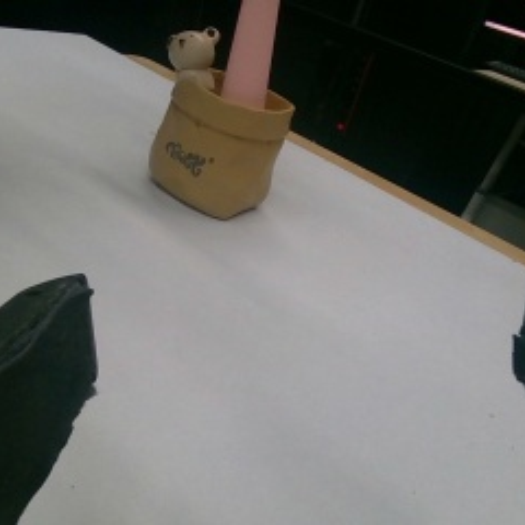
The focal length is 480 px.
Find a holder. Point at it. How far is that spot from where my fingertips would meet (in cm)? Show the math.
Where the fingertips would meet: pixel (303, 290), depth ≈ 11.2 cm
Holder: pixel (219, 136), depth ≈ 28.8 cm
Ahead = object depth - fingertip depth = 28.8 - 11.2 = 17.6 cm
Right of the fingertips ≈ -3.7 cm
Down from the fingertips ≈ -8.3 cm
Distance = sqrt(ahead^2 + right^2 + down^2) = sqrt(17.6^2 + (-3.7)^2 + (-8.3)^2) = 19.8 cm
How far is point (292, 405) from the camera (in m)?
0.199
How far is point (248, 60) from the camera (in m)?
0.290
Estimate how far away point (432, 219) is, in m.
0.433
